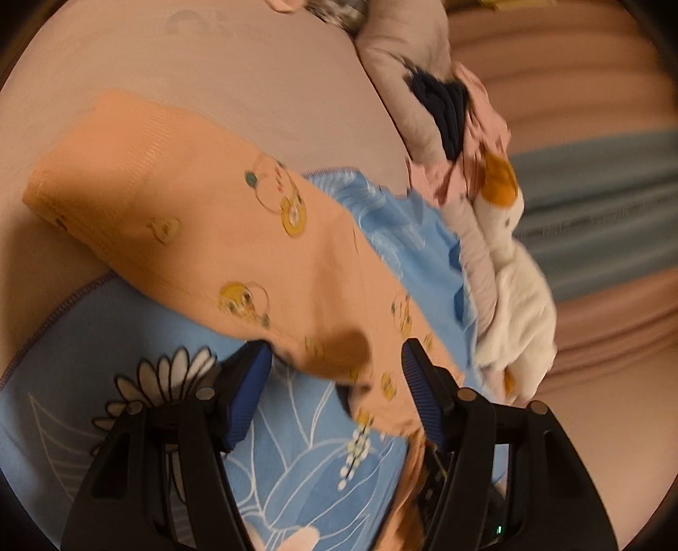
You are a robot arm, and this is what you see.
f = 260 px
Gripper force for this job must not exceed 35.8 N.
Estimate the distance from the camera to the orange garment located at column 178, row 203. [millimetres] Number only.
97
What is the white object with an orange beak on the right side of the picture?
It looks like a plush duck or goose toy.
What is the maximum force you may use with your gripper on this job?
35.8 N
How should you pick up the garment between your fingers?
Pinch a fold gently and lift slowly.
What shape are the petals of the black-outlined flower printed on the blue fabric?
The petals are long and narrow with rounded tips.
